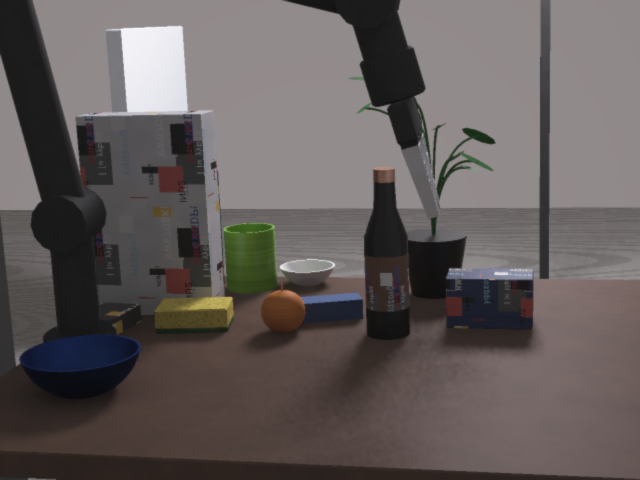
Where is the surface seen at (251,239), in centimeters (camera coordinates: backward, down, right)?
(-168.0, -0.1, -11.0)

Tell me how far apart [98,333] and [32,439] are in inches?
10.82

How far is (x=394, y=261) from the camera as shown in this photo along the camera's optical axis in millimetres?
1404

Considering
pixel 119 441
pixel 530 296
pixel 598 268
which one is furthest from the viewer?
pixel 598 268

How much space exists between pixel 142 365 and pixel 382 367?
0.31 m

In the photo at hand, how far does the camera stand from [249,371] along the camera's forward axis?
4.330 ft

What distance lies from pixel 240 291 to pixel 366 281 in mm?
335

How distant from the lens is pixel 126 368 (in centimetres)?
124.0

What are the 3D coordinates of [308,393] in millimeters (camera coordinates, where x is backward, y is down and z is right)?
(-1234, 181, -14)

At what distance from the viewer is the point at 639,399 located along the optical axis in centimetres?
117.4

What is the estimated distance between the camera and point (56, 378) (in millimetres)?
1203

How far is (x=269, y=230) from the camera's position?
1.70 meters

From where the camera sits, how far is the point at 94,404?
122.6 centimetres

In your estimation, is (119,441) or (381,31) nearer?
(119,441)

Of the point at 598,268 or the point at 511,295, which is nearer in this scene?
the point at 511,295

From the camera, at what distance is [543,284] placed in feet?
5.52

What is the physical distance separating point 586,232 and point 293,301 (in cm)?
405.8
